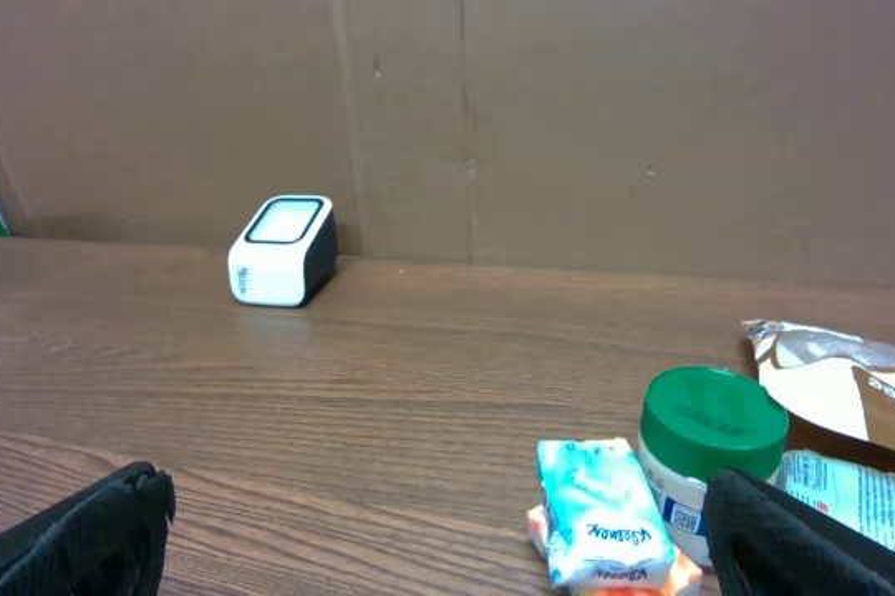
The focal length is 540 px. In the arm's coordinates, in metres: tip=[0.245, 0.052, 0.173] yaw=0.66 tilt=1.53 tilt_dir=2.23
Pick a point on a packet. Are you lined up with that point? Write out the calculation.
Packet: at (609, 540)
Spot straight below the gripper: below the image
Offset right in the image ≈ 0.065 m
Offset up in the image ≈ 0.095 m
Image right, in the arm's axes = (cos(yaw), sin(yaw)) = (cos(0.66), sin(0.66)) = (0.790, 0.613)
Image up, in the arm's axes = (-sin(yaw), cos(yaw)) = (-0.613, 0.790)
Move = offset right * image right + offset up * image up = 0.065 * (0.790, 0.613) + 0.095 * (-0.613, 0.790) = (-0.007, 0.115) m
New position = tip + move = (0.245, 0.052) + (-0.007, 0.115) = (0.238, 0.167) m
Distance to move = sqrt((-0.007)^2 + 0.115^2) = 0.115 m
Lined up (within 0.02 m)? 0.115 >= 0.02, so no
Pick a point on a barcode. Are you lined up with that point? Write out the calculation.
Barcode: at (686, 519)
Spot straight below the gripper: below the image
Offset right in the image ≈ 0.109 m
Offset up in the image ≈ 0.116 m
Image right, in the arm's axes = (cos(yaw), sin(yaw)) = (cos(0.66), sin(0.66)) = (0.790, 0.613)
Image up, in the arm's axes = (-sin(yaw), cos(yaw)) = (-0.613, 0.790)
Move = offset right * image right + offset up * image up = 0.109 * (0.790, 0.613) + 0.116 * (-0.613, 0.790) = (0.015, 0.158) m
New position = tip + move = (0.245, 0.052) + (0.015, 0.158) = (0.260, 0.210) m
Distance to move = sqrt(0.015^2 + 0.158^2) = 0.159 m
Lined up (within 0.02 m)? 0.159 >= 0.02, so no
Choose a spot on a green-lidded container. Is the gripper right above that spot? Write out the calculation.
Green-lidded container: at (711, 419)
Spot straight below the gripper: below the image
Offset right in the image ≈ 0.123 m
Offset up in the image ≈ 0.137 m
Image right, in the arm's axes = (cos(yaw), sin(yaw)) = (cos(0.66), sin(0.66)) = (0.790, 0.613)
Image up, in the arm's axes = (-sin(yaw), cos(yaw)) = (-0.613, 0.790)
Move = offset right * image right + offset up * image up = 0.123 * (0.790, 0.613) + 0.137 * (-0.613, 0.790) = (0.013, 0.184) m
New position = tip + move = (0.245, 0.052) + (0.013, 0.184) = (0.258, 0.236) m
Distance to move = sqrt(0.013^2 + 0.184^2) = 0.184 m
Lined up (within 0.02 m)? 0.184 >= 0.02, so no
